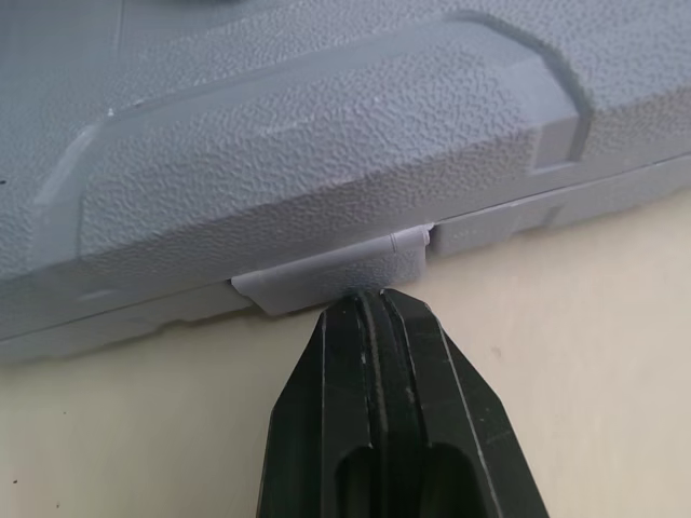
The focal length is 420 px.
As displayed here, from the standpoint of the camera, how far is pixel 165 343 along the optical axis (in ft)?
0.34

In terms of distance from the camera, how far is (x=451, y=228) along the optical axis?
0.08m

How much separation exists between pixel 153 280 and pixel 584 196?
8.4 cm

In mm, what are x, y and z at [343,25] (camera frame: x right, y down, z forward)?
(0, -41, 73)

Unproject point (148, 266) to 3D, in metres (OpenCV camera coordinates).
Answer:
(-0.032, 0.001, 0.068)

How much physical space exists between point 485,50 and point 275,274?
0.168 feet

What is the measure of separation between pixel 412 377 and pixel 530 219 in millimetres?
45

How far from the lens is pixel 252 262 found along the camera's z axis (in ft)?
0.24

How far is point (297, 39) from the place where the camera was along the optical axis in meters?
0.07

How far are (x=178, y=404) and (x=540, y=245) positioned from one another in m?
0.09

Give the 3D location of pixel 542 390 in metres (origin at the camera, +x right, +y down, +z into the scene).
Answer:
(0.042, 0.028, 0.090)

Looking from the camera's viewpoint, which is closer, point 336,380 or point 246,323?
point 336,380

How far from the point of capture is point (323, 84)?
0.07m

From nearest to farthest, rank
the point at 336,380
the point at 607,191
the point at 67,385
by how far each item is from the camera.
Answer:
1. the point at 336,380
2. the point at 607,191
3. the point at 67,385

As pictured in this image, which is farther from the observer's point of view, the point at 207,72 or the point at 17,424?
the point at 17,424

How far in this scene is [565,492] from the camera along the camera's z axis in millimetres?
82

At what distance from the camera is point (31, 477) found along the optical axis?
9.9 cm

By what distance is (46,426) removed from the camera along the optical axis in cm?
10.4

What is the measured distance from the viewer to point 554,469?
0.273ft

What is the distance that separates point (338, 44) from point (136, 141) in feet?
0.12

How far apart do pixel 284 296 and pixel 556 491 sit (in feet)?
0.22

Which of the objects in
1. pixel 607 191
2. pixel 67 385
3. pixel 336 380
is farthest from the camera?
pixel 67 385
